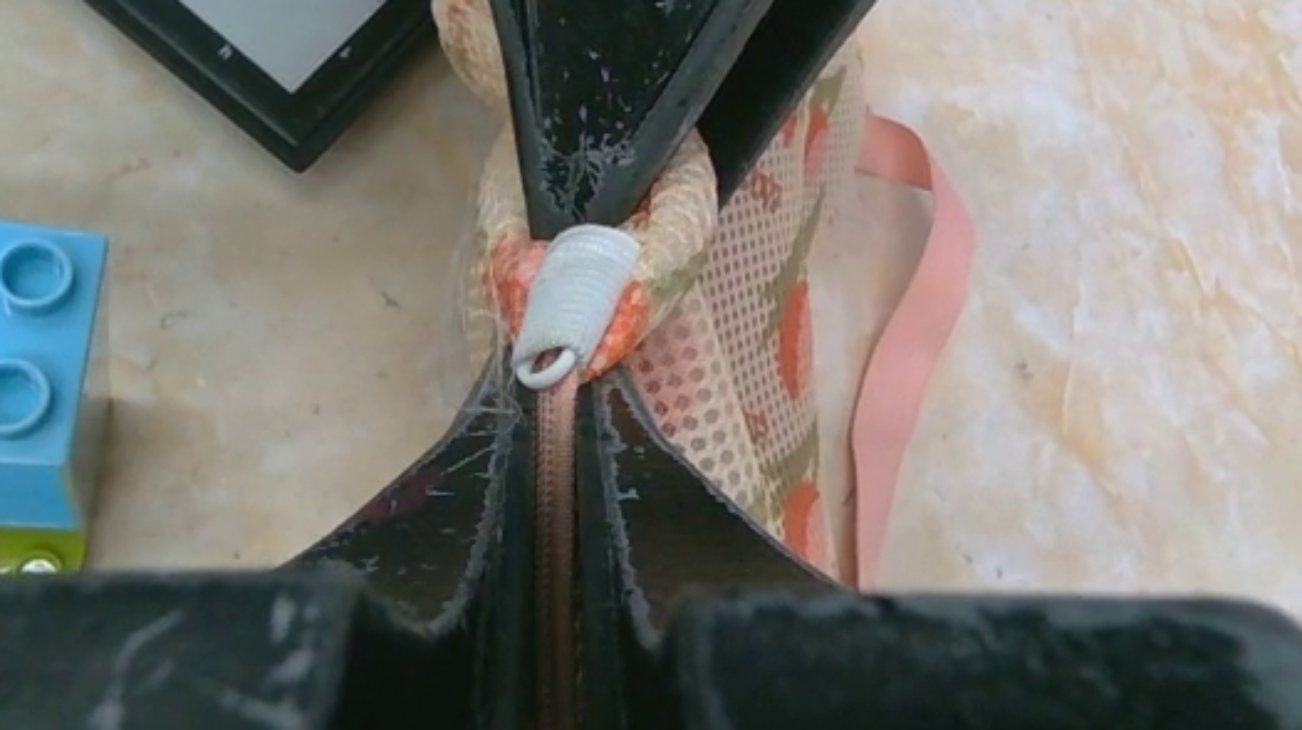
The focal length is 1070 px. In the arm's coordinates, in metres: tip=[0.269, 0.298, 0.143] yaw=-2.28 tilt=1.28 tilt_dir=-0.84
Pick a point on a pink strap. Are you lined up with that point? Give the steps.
Pink strap: pixel (894, 149)
Spot straight below the gripper: (563, 377)
Offset right in the picture ≈ 0.167 m
Offset up in the picture ≈ 0.121 m
Picture right, in the arm's axes = (cos(yaw), sin(yaw)) = (cos(-2.28), sin(-2.28)) = (-0.651, -0.759)
Picture up, in the arm's axes = (-sin(yaw), cos(yaw)) = (0.759, -0.651)
Move = offset right × picture right + offset up × picture up = 0.167 × (-0.651, -0.759) + 0.121 × (0.759, -0.651) = (-0.017, -0.206) m
New position = tip + move = (0.269, 0.298) + (-0.017, -0.206) = (0.252, 0.092) m
Distance to move = √((-0.017)² + (-0.206)²) = 0.207 m
Lined up (within 0.02 m)? 0.207 ≥ 0.02, so no
